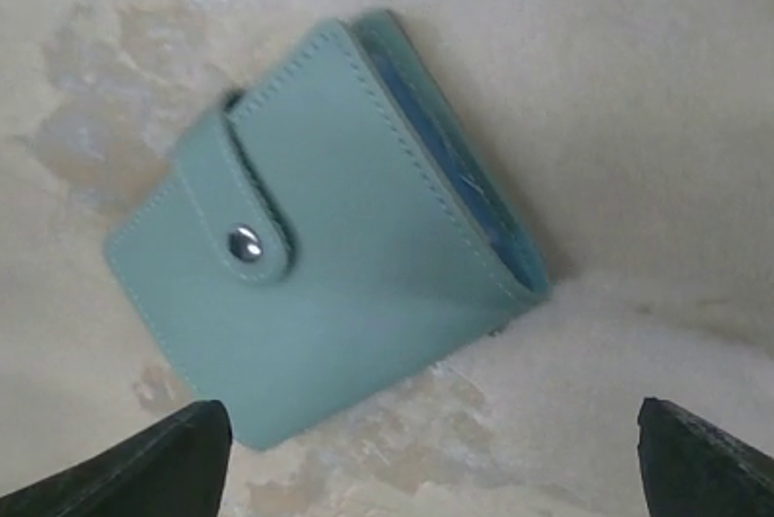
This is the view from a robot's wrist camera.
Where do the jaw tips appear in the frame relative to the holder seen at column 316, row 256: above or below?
below

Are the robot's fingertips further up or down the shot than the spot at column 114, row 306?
down

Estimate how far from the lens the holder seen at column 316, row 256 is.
approximately 18.0 centimetres

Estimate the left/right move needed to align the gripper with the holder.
left by 2.7 centimetres

